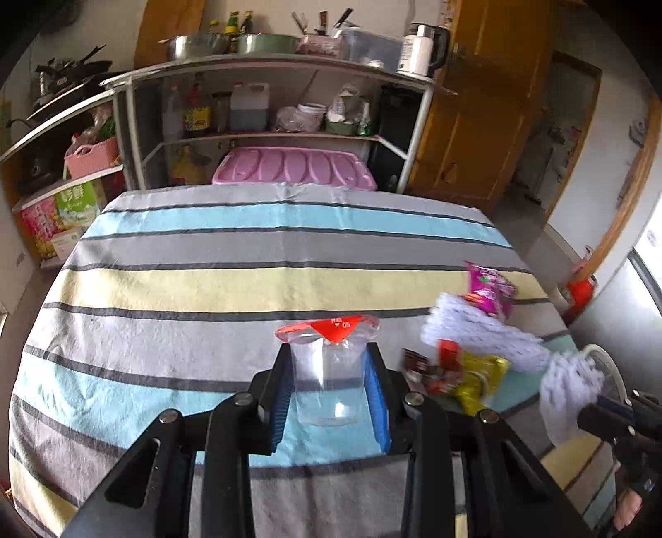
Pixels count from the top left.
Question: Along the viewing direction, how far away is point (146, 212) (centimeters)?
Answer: 23.6 centimeters

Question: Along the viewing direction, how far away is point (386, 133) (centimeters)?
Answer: 102.5 centimeters

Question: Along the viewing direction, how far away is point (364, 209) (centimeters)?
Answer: 29.1 centimeters

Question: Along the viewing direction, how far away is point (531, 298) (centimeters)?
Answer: 23.3 centimeters

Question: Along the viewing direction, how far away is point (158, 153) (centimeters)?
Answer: 76.8 centimeters

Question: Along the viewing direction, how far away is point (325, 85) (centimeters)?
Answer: 92.0 centimeters

